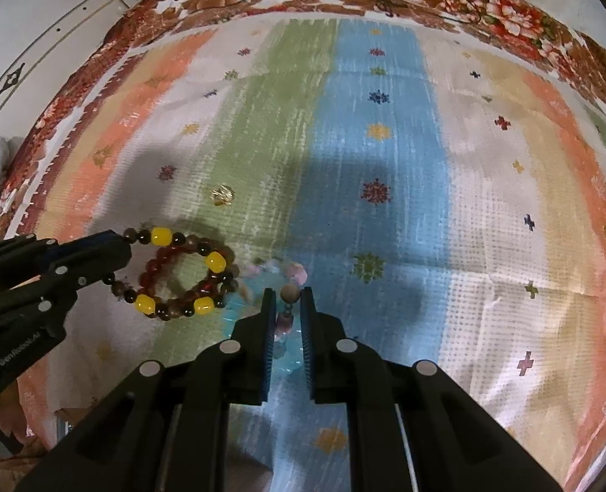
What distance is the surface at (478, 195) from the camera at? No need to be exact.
0.17 metres.

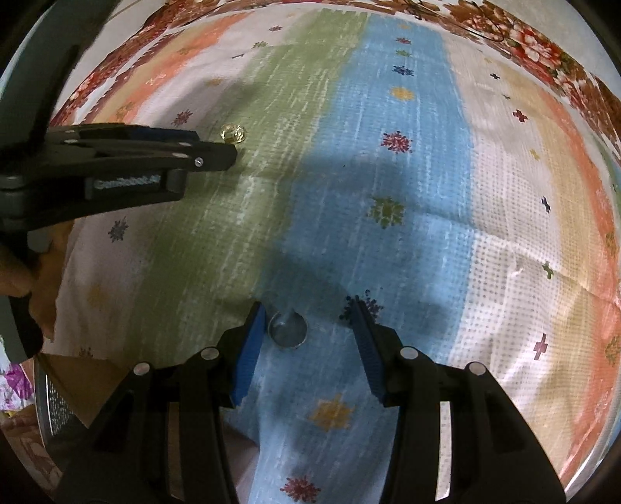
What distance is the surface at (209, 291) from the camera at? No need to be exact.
0.13 metres.

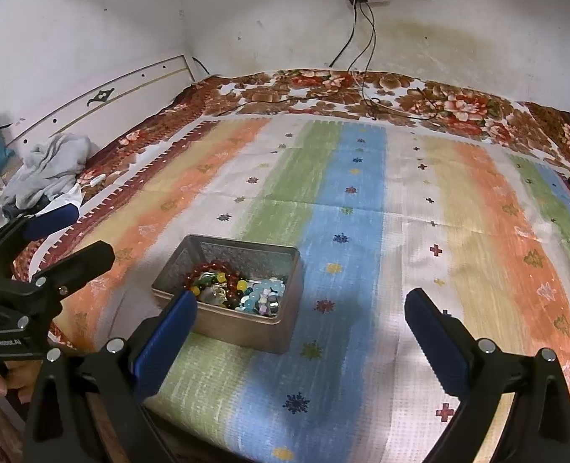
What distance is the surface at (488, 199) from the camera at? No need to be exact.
0.38 metres.

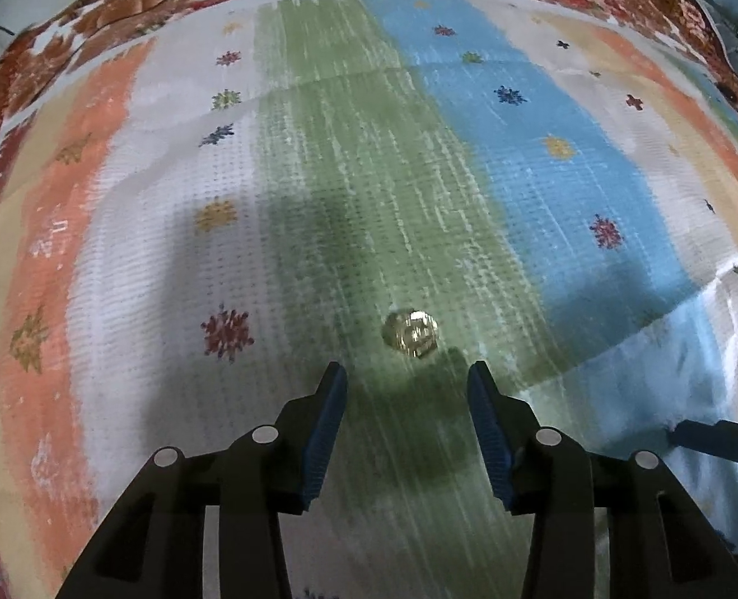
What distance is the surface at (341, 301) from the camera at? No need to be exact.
0.14 metres.

